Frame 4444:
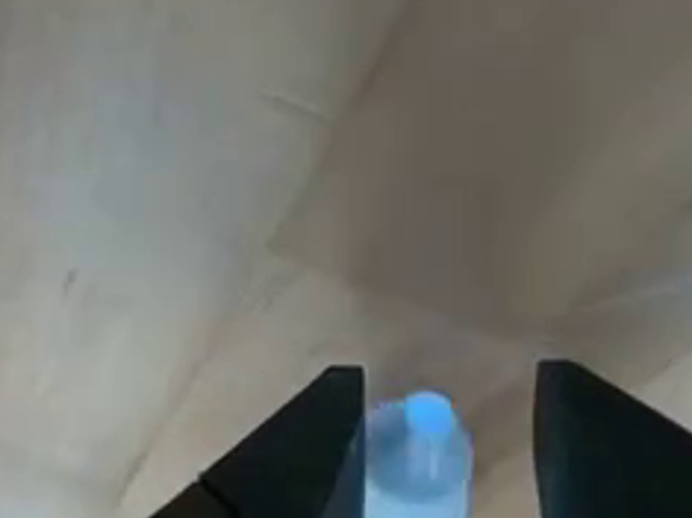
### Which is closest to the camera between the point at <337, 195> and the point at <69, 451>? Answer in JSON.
{"result": "point at <337, 195>"}

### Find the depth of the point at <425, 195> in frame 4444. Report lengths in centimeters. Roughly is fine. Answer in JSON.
{"result_cm": 9}

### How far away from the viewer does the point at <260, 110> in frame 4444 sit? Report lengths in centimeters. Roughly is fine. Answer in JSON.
{"result_cm": 9}

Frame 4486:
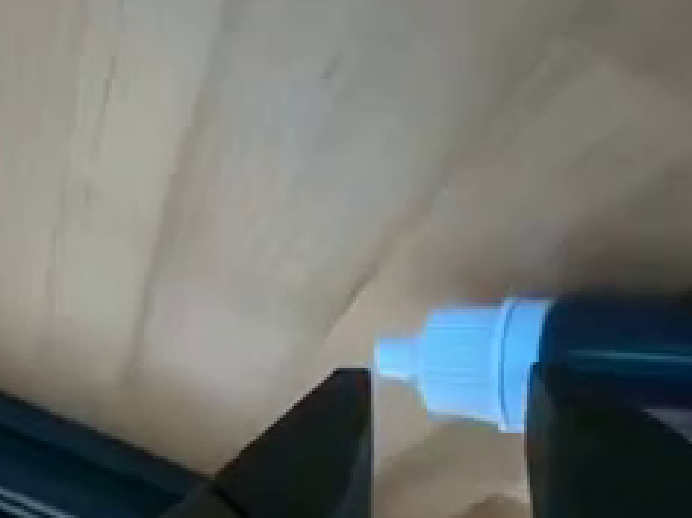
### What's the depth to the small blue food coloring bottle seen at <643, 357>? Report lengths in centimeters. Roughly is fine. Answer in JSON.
{"result_cm": 11}

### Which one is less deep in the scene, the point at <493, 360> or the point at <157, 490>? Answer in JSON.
{"result": "point at <493, 360>"}

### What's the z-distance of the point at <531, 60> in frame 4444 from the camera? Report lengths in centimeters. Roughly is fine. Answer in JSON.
{"result_cm": 8}

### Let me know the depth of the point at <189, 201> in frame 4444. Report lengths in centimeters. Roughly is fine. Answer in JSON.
{"result_cm": 10}

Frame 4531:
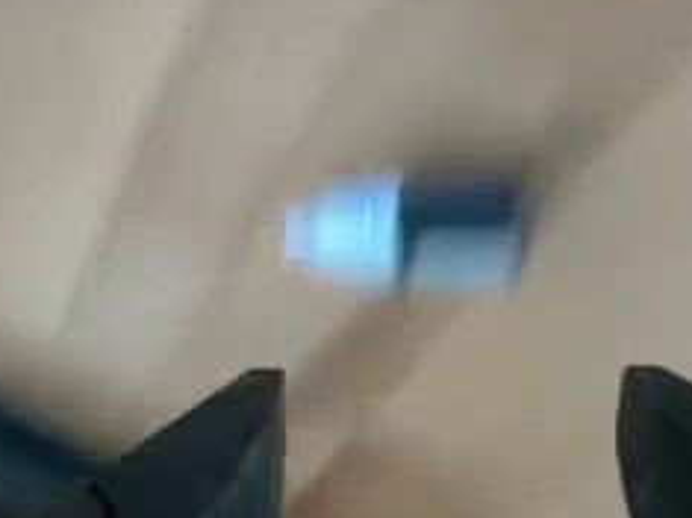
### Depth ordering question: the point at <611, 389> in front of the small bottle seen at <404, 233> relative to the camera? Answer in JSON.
{"result": false}

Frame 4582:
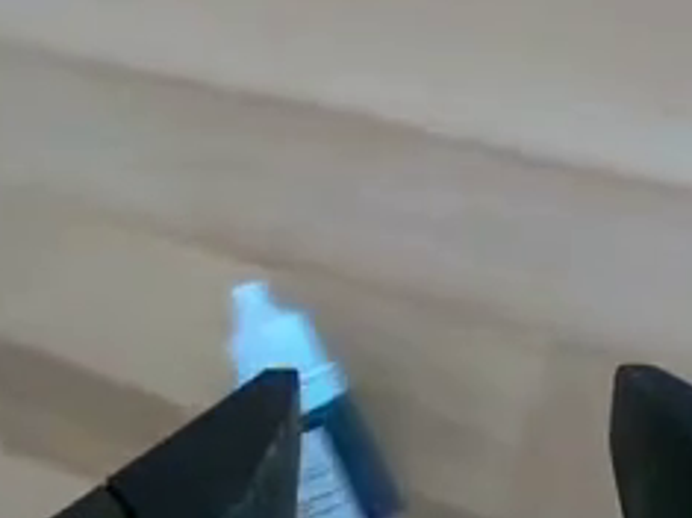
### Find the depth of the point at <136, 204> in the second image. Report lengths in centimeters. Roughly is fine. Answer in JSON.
{"result_cm": 14}

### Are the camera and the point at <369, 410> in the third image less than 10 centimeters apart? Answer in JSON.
{"result": false}

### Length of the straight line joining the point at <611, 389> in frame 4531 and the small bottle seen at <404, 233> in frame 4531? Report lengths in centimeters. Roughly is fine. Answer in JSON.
{"result_cm": 7}

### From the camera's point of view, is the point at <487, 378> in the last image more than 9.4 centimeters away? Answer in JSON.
{"result": true}

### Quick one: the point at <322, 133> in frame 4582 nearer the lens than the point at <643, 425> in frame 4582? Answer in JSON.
{"result": false}

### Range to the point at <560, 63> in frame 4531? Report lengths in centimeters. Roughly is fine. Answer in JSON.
{"result_cm": 17}

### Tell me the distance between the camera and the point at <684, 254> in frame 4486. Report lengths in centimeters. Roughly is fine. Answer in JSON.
{"result_cm": 11}

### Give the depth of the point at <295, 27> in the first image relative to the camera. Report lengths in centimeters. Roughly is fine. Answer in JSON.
{"result_cm": 8}

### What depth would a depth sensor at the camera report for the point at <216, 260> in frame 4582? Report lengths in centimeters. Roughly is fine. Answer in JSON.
{"result_cm": 18}

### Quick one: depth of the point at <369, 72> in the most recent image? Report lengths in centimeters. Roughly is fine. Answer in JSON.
{"result_cm": 18}

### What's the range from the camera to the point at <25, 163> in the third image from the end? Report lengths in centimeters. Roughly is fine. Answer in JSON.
{"result_cm": 14}

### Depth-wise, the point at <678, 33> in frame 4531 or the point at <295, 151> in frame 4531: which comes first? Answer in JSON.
{"result": "point at <678, 33> in frame 4531"}

